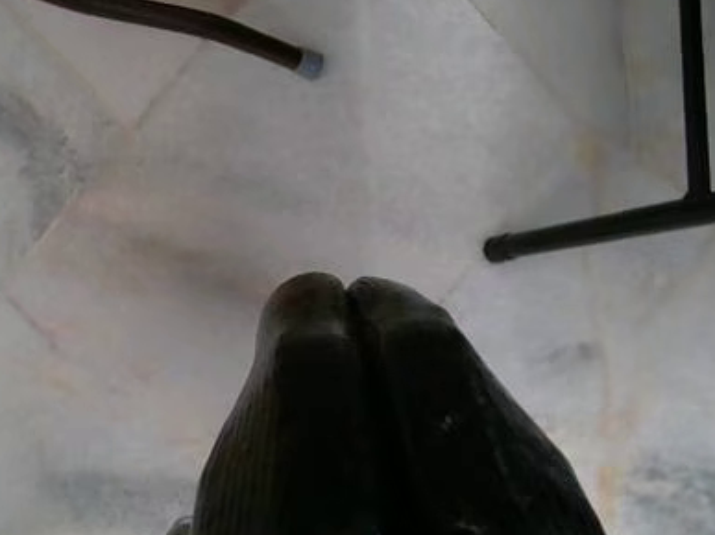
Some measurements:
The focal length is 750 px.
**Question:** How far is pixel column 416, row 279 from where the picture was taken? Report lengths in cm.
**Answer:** 66.8cm

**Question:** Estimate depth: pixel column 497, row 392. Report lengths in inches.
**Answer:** 2.8in

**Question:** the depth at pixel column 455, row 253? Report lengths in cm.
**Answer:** 67.4cm

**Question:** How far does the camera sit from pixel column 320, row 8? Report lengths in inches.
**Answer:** 27.6in

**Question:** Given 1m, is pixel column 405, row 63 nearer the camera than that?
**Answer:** yes

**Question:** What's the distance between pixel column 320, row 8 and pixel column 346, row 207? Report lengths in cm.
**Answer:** 19.5cm

